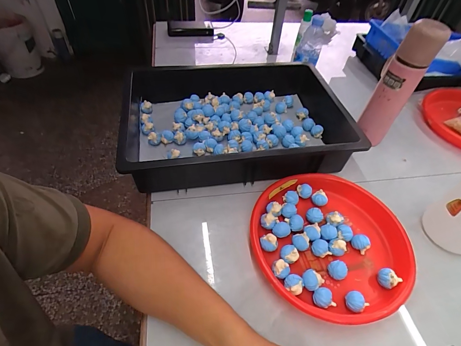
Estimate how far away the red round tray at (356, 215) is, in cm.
45.0
